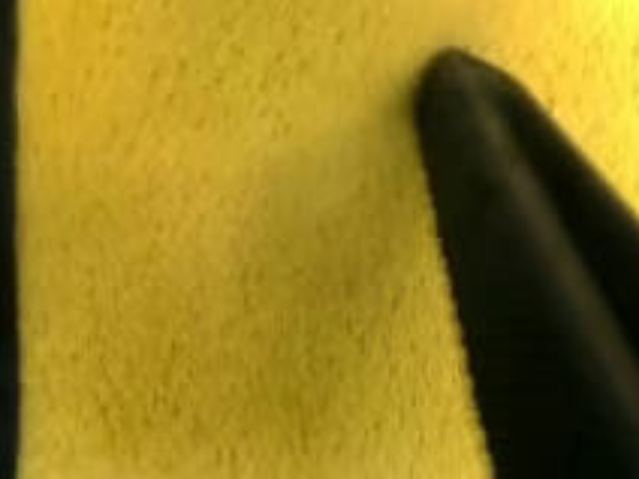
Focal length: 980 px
(1) How far away does the surface at column 607, row 67 sit from the point where this was shot? In inches, please. Answer in a sentence.
Solution: The depth of the surface at column 607, row 67 is 5.7 inches.
(2) what is distance of the surface at column 218, row 173 to the camera
In inches, please. Answer in a sentence.
Solution: The camera depth at the surface at column 218, row 173 is 5.2 inches.
(3) The surface at column 170, row 284 — depth? In inches, please. Answer in a sentence.
Solution: The surface at column 170, row 284 sits 5.2 inches from the camera.
(4) Please determine how far apart the surface at column 170, row 284 and the surface at column 492, row 109 are. In inches, please. Answer in a sentence.
Solution: The 3D distance between the surface at column 170, row 284 and the surface at column 492, row 109 comes to 1.8 inches.
(5) Work out how far the surface at column 607, row 67 is from the surface at column 516, row 161. In inches, please. Answer in a sentence.
Solution: The direct distance between the surface at column 607, row 67 and the surface at column 516, row 161 works out to 1.4 inches.
(6) Does the gap between the lens and the surface at column 516, row 161 exceed 2 inches?
Solution: Yes.
(7) What's the length of the vector from the surface at column 345, row 263 to the surface at column 188, row 387? In inches, please. Answer in a sentence.
Solution: Between the surface at column 345, row 263 and the surface at column 188, row 387, the distance is 1.1 inches.
